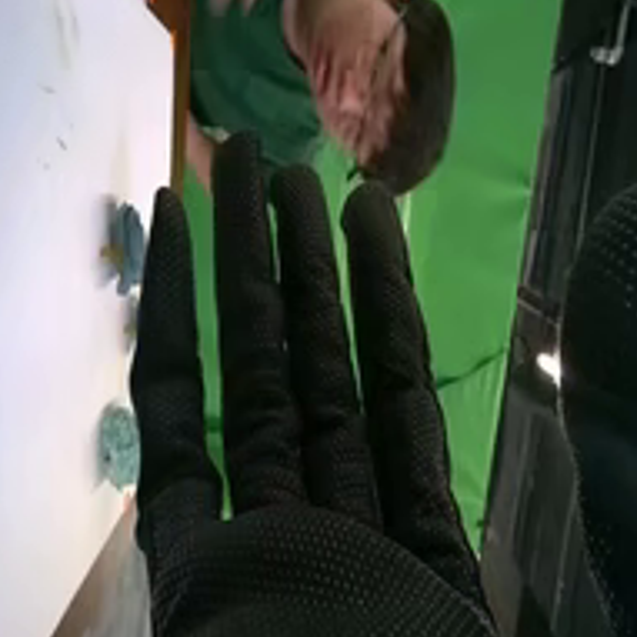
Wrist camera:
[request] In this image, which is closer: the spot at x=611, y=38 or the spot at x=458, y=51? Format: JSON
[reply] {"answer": "spot at x=458, y=51"}
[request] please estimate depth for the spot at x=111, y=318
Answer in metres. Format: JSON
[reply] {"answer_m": 0.33}
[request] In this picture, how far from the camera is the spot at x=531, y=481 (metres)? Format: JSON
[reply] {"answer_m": 2.04}
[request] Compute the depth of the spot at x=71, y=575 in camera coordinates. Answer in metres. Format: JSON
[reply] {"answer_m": 0.30}
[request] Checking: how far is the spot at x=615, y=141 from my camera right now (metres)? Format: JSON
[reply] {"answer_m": 2.13}
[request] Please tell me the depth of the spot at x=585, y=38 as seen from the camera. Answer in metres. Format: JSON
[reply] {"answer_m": 2.26}
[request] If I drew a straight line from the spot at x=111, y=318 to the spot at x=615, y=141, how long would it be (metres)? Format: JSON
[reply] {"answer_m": 2.62}
